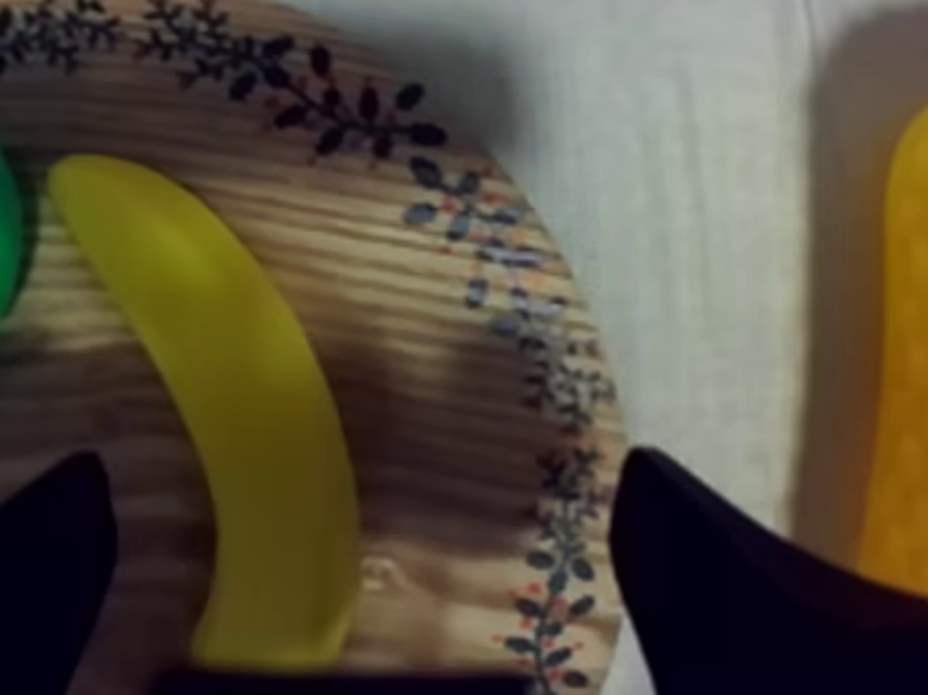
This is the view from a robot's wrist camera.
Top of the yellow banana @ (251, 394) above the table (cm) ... 3.5
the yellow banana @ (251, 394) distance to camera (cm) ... 15.5
